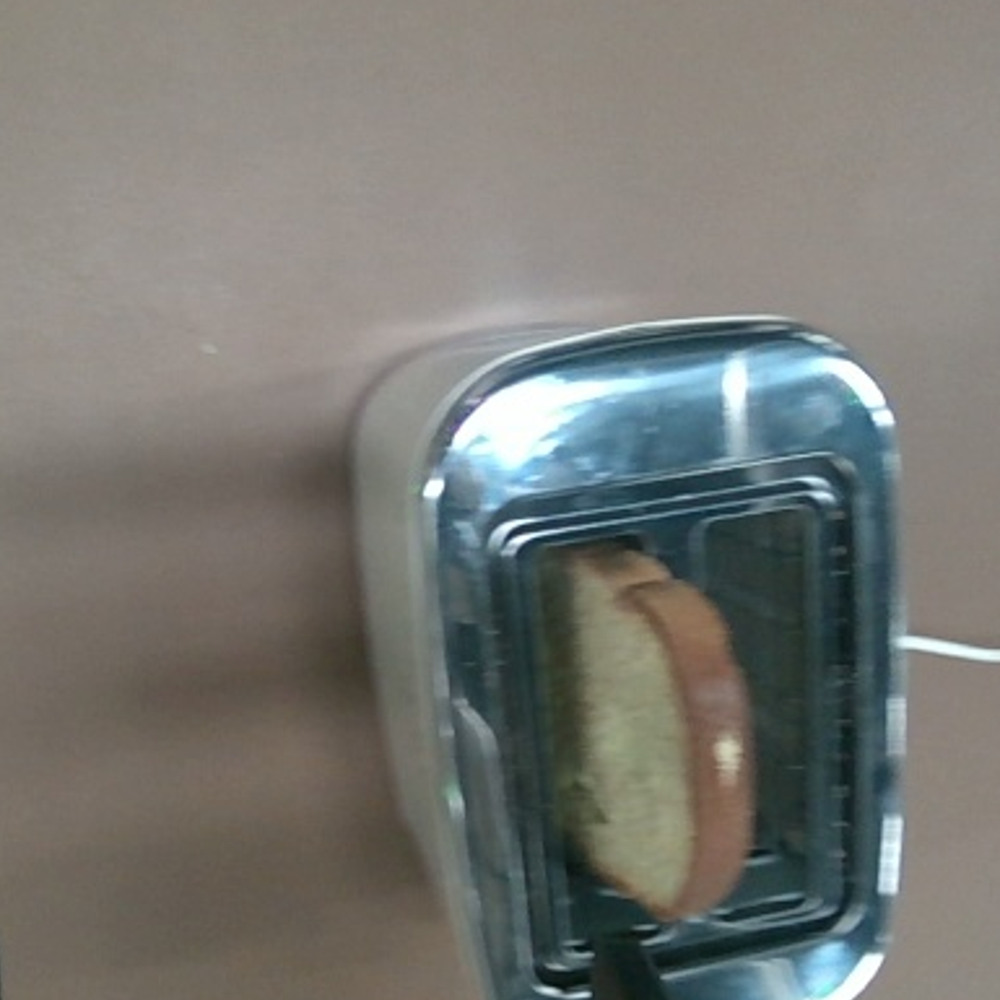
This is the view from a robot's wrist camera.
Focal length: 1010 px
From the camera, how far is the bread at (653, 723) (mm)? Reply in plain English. The camera is separated from the bread at (653, 723) by 278 mm.
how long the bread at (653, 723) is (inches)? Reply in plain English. Measured end to end, the bread at (653, 723) is approximately 4.3 in.
